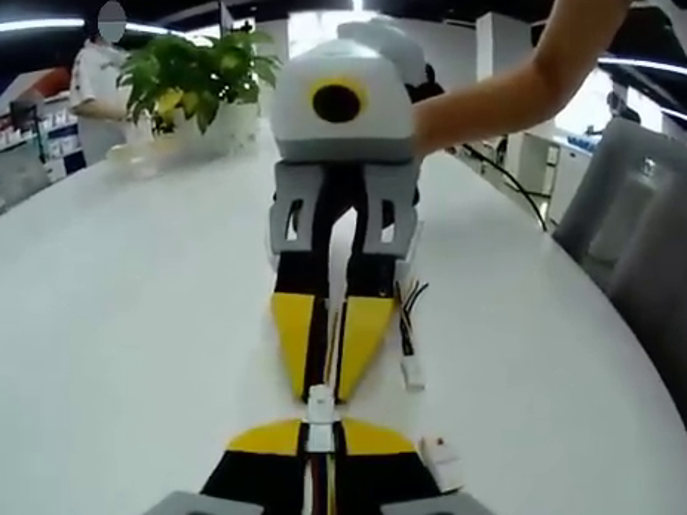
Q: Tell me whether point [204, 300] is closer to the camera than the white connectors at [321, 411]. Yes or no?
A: no
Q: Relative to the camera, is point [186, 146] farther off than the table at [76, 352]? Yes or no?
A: yes
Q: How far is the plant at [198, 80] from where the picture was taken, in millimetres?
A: about 501 mm
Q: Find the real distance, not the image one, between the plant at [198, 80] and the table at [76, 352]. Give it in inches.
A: about 22.0 in
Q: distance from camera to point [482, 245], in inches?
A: about 10.8 in
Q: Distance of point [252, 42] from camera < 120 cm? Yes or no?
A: yes
